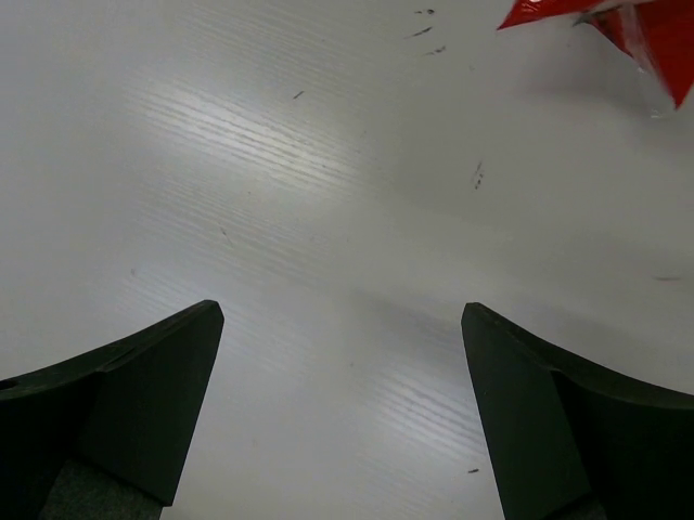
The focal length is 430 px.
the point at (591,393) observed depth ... 71 millimetres
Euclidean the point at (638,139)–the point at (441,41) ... 122 millimetres
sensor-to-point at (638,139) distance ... 232 millimetres
